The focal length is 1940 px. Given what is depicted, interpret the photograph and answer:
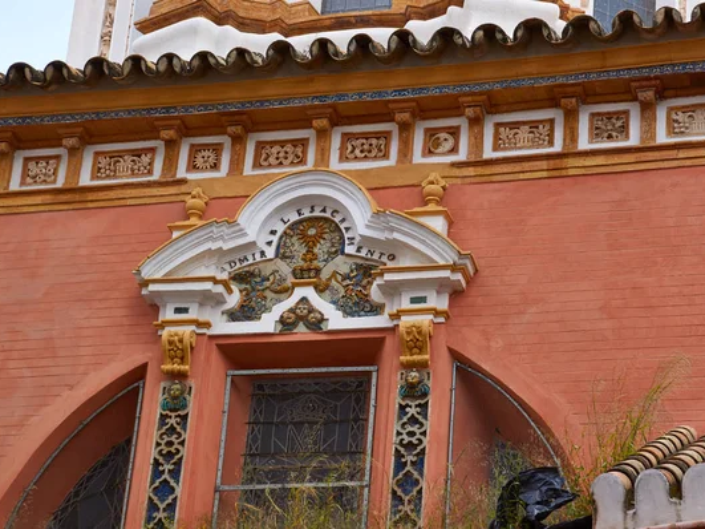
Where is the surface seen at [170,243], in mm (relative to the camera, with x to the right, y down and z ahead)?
(-1295, -147, 13792)

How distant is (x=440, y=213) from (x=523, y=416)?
162 cm

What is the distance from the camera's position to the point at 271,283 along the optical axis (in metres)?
13.8

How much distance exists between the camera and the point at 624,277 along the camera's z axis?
13.1 metres

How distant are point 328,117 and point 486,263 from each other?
5.52 feet

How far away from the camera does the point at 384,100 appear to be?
1401 cm

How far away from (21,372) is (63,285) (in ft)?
2.44

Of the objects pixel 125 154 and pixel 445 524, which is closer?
pixel 445 524

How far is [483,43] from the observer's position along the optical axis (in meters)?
13.7

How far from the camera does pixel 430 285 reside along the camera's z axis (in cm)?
1336

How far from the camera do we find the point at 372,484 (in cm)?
1285

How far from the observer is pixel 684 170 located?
13.4m

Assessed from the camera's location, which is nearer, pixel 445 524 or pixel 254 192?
pixel 445 524

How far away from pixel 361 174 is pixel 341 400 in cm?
168

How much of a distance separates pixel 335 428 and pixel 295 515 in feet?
5.22

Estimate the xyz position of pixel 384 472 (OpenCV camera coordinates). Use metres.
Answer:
(0.21, 1.38, 12.81)

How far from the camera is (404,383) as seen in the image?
1314 cm

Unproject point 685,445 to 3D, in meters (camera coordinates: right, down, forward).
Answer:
(2.01, 1.09, 11.64)

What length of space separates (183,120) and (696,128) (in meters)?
3.77

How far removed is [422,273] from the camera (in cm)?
1335
